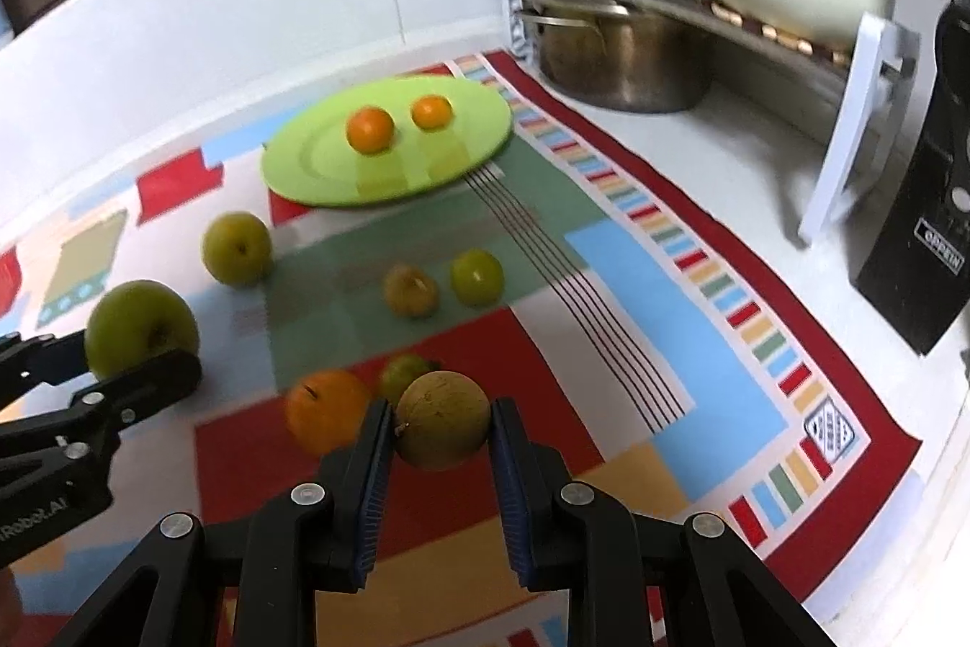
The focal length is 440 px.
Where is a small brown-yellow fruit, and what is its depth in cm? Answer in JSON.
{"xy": [443, 411], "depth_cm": 10.6}
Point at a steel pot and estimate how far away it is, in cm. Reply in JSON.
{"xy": [616, 56], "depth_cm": 33.3}
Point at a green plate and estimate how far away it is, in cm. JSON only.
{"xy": [312, 163], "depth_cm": 36.4}
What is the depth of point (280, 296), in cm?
27.0
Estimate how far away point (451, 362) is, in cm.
22.0
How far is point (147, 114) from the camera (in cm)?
38.0
